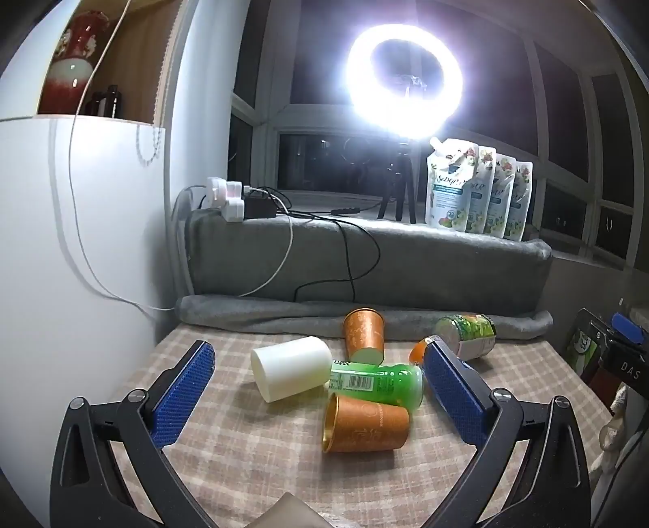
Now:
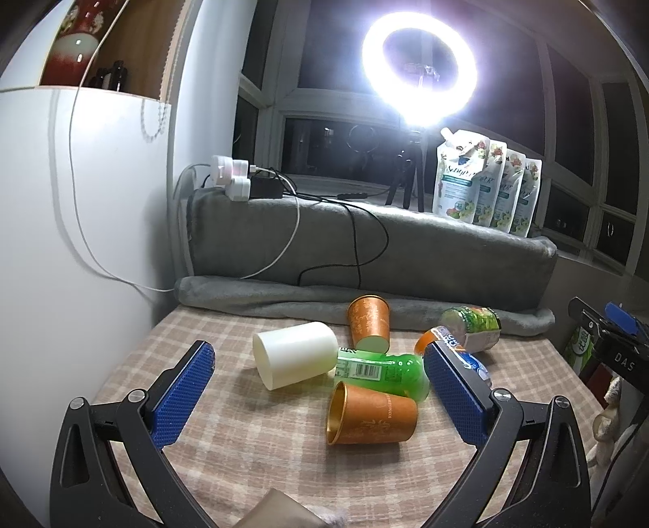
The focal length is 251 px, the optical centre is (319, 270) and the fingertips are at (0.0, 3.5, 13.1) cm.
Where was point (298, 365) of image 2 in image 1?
[293, 378]
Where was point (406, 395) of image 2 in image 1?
[399, 404]
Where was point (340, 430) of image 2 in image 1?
[332, 439]
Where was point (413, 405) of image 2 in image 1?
[405, 413]
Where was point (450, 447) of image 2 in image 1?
[445, 453]
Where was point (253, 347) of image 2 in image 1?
[251, 362]
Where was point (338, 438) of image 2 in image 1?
[331, 446]
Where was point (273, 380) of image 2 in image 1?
[270, 393]
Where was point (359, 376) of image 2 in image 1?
[352, 387]
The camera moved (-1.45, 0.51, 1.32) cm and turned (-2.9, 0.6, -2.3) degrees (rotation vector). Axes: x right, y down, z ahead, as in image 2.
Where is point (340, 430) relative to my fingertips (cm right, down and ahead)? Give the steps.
Same point in image 1: (332, 439)
Lens distortion: too large to triangulate
Depth by eye ≈ 19.4 cm
Right of the camera ≈ 1.9 cm
Down from the camera ≈ 14.6 cm
From the fingertips = (right, down, depth) - fingertips = (1.9, 14.6, 19.4) - (0.0, 3.5, 13.1) = (1.9, 11.1, 6.3) cm
Would the fingertips close on that exact spot? no
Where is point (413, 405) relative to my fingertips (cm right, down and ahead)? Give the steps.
Same point in image 1: (405, 413)
Lens distortion: too large to triangulate
Depth by eye ≈ 22.2 cm
Right of the camera ≈ 9.9 cm
Down from the camera ≈ 14.2 cm
From the fingertips = (right, down, depth) - fingertips = (9.9, 14.2, 22.2) - (0.0, 3.5, 13.1) = (9.9, 10.7, 9.1) cm
Would the fingertips close on that exact spot? no
